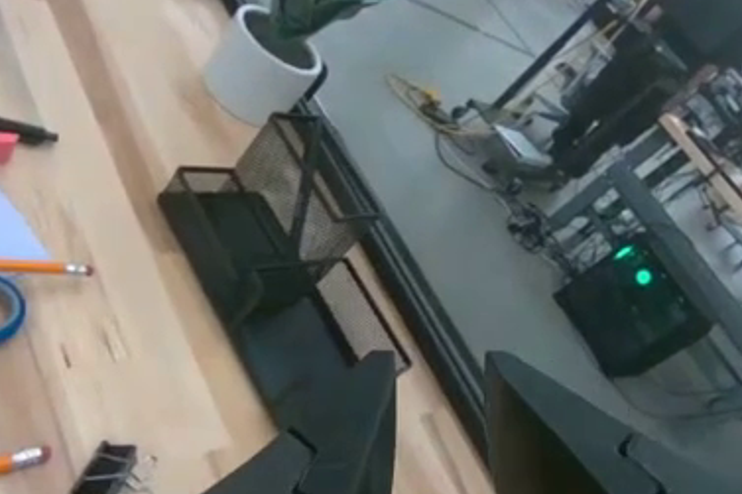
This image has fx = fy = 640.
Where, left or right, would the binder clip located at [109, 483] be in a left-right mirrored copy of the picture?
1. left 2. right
2. right
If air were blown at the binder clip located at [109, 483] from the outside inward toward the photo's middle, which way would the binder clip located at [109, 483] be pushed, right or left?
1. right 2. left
1. right
